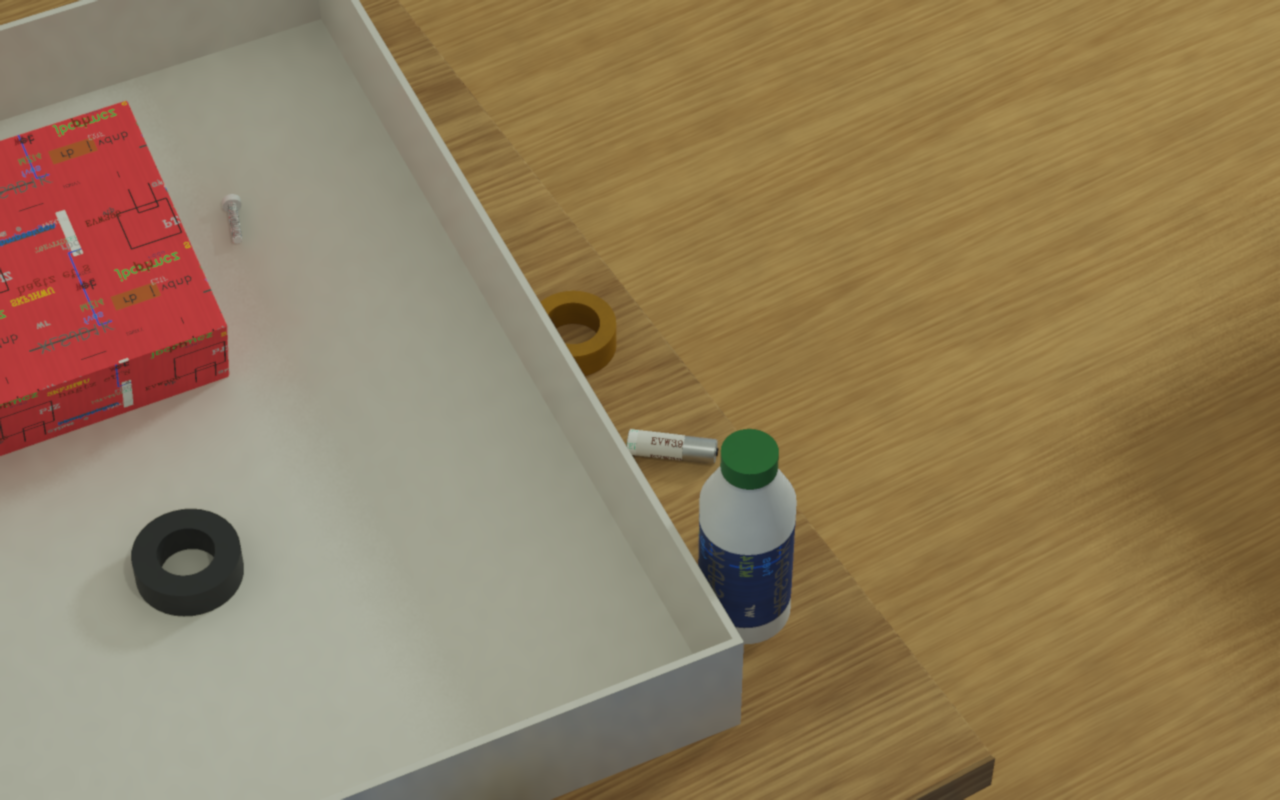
Between the battery at column 672, row 446 and the spot at column 1145, row 0, the lens is nearest to the battery at column 672, row 446.
The distance from the spot at column 721, row 517 to the spot at column 393, row 276 is 0.3 metres.
The segment joining the battery at column 672, row 446 and the spot at column 365, row 788 has a length of 0.3 metres.
Taking depth into account, the spot at column 784, row 463 and the bottle at column 749, row 535 are 1.1 metres apart.
The vector from the spot at column 1145, row 0 to the spot at column 508, row 546 has a length of 1.5 metres.
Measured from the camera, the bottle at column 749, row 535 is 1.6 metres away.
